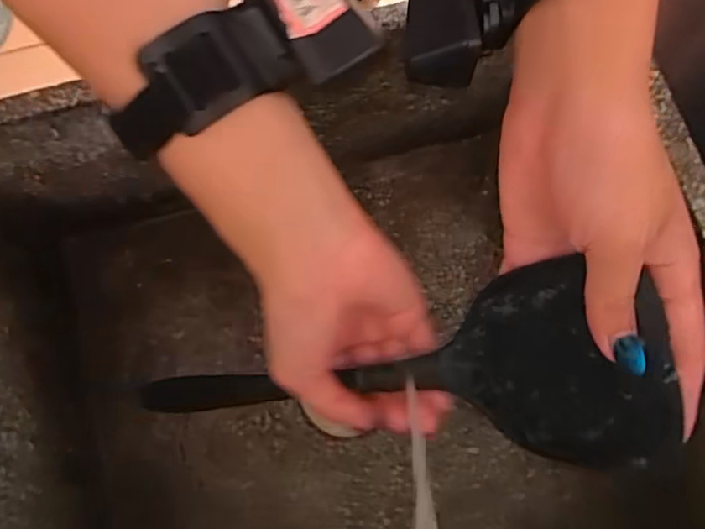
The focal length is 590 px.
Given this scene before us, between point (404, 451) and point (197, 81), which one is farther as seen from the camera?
point (404, 451)

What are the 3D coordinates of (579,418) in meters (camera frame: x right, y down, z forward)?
(0.100, 0.068, 0.258)

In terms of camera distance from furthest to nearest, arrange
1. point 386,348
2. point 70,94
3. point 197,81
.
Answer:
point 70,94 > point 386,348 > point 197,81

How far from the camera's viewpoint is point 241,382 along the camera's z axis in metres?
0.389

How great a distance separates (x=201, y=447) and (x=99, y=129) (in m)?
0.274

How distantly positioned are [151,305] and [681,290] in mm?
440

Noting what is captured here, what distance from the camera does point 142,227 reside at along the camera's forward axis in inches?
21.93

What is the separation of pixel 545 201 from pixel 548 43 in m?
0.060

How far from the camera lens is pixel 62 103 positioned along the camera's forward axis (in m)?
0.365

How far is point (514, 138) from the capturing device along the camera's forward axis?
0.242 metres

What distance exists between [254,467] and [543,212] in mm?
366

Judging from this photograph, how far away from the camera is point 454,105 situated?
50.5cm

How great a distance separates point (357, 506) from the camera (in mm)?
490

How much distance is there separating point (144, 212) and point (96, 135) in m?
0.143

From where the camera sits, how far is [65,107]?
1.200 feet

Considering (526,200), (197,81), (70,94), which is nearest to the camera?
(197,81)

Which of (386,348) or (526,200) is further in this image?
(386,348)

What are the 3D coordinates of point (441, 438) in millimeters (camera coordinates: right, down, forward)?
(77, 150, 506)

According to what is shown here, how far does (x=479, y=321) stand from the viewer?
0.947 feet

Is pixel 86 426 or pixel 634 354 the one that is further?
pixel 86 426

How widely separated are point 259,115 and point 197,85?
28 millimetres

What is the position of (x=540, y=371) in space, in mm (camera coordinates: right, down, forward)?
(87, 49, 271)

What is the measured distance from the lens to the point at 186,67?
0.216 m
